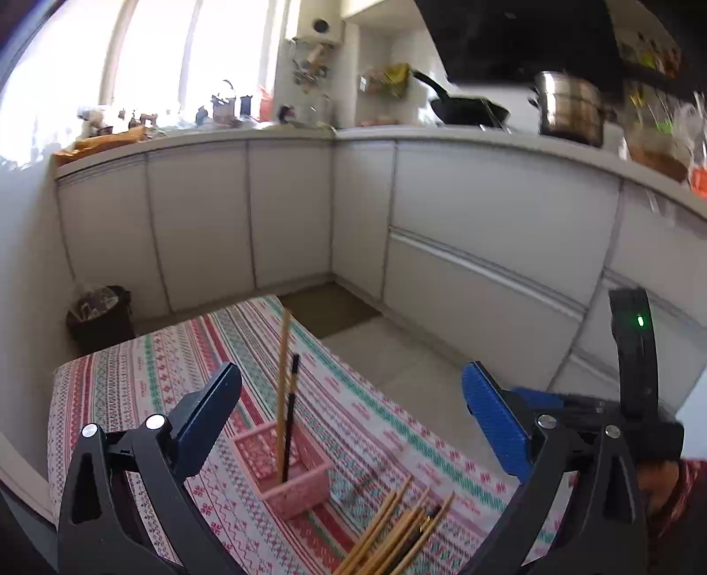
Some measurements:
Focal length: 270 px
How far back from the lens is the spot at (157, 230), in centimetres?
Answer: 79.5 centimetres
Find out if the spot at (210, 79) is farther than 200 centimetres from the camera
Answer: no
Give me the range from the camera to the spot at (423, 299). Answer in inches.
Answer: 36.9 inches
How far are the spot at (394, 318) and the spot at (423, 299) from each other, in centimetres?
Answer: 22.5 centimetres
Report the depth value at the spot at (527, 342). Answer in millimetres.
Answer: 641 millimetres
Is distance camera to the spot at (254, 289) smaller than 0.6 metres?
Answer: no
